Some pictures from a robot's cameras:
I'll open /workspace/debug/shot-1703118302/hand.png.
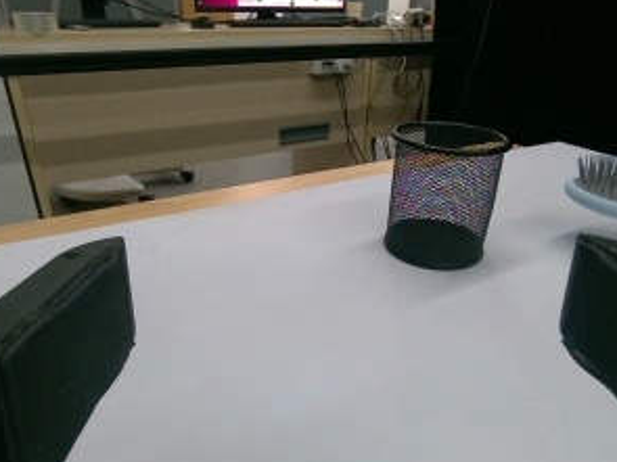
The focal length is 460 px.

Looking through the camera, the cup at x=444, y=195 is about 33.4 cm away.
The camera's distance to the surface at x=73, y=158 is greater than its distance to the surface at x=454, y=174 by 101.3 cm.
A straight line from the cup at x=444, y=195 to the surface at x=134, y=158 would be 129.3 cm long.
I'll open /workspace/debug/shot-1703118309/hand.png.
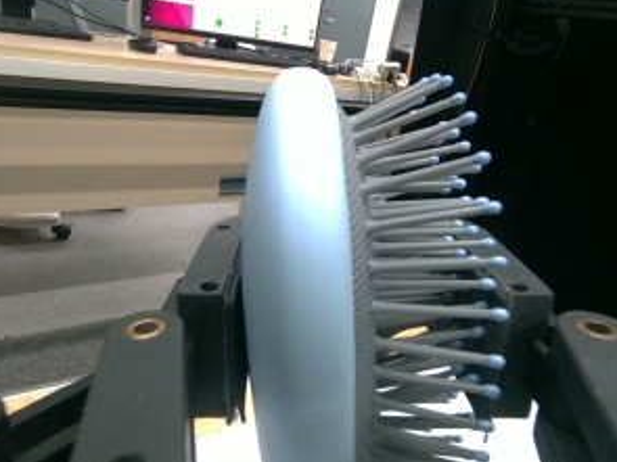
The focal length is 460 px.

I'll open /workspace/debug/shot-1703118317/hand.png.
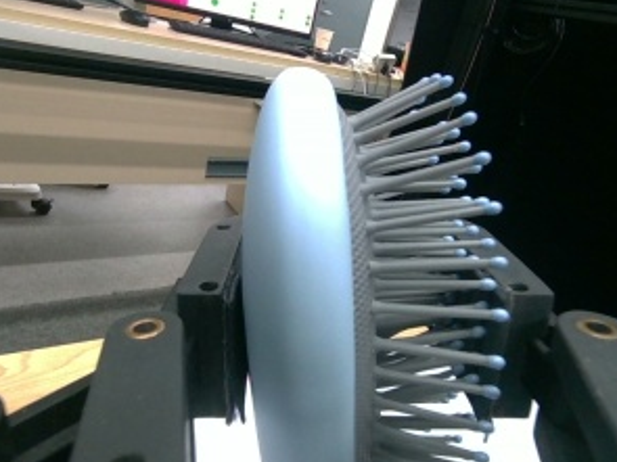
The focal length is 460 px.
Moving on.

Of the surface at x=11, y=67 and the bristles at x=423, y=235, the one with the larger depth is the surface at x=11, y=67.
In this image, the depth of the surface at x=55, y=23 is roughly 100.4 cm.
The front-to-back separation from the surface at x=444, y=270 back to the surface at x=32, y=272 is 123.8 cm.
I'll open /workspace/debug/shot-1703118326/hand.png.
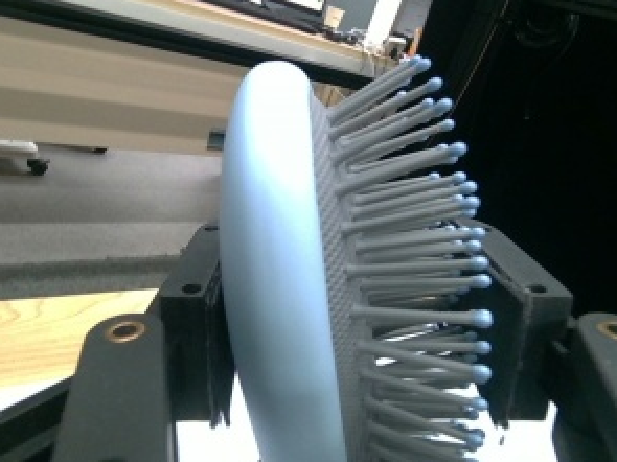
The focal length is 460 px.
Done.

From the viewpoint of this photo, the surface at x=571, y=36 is 120.7 cm away.
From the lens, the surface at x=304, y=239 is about 6.8 cm away.
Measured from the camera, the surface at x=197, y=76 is 124.1 cm away.
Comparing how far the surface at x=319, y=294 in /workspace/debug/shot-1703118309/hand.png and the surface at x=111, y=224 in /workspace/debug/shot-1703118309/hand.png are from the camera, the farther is the surface at x=111, y=224 in /workspace/debug/shot-1703118309/hand.png.
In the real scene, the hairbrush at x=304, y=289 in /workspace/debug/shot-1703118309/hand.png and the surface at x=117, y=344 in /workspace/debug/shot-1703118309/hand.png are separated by 2.9 cm, point to point.
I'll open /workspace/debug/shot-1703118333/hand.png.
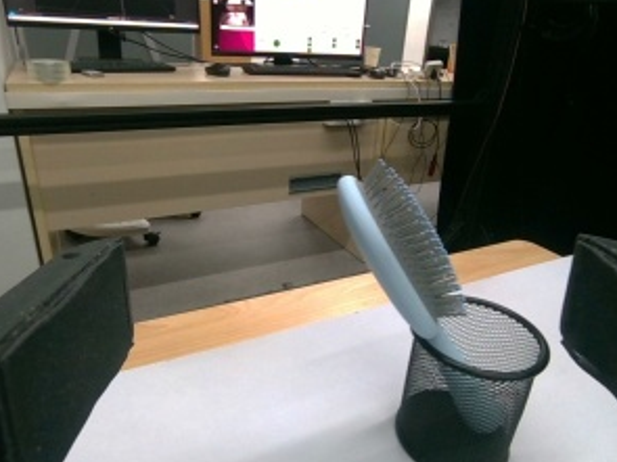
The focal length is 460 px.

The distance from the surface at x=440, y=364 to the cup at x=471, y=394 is 2.5 cm.
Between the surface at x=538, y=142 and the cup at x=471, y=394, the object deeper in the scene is the surface at x=538, y=142.
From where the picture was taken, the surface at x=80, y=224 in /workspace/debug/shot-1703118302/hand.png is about 46.2 cm away.
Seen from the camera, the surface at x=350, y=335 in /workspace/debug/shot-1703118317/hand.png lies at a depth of 6.9 cm.
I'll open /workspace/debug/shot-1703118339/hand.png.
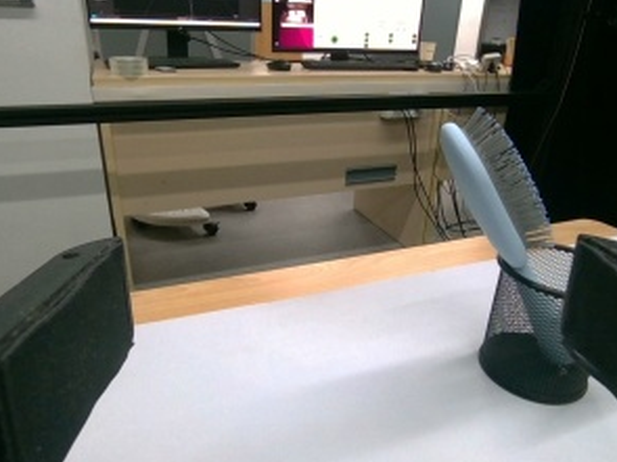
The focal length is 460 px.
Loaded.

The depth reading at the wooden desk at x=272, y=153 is 151.9 cm.
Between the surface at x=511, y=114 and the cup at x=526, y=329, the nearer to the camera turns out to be the cup at x=526, y=329.
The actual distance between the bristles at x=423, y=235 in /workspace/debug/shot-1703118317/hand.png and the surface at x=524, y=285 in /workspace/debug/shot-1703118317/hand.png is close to 2.1 cm.
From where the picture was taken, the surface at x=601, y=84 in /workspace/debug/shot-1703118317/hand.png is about 113.4 cm away.
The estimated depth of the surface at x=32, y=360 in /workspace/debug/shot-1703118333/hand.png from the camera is 6.0 cm.
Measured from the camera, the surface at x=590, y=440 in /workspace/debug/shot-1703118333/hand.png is 35.5 cm away.
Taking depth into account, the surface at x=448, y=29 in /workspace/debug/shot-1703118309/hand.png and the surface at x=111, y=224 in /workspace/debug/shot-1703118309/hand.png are 142.5 cm apart.
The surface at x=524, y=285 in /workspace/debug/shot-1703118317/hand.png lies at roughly 8.3 cm from the camera.
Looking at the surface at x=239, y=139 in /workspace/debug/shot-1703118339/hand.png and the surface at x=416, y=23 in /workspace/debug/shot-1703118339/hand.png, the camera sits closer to the surface at x=239, y=139 in /workspace/debug/shot-1703118339/hand.png.
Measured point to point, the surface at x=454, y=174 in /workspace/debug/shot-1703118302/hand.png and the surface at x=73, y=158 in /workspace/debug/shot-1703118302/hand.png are 130.7 cm apart.
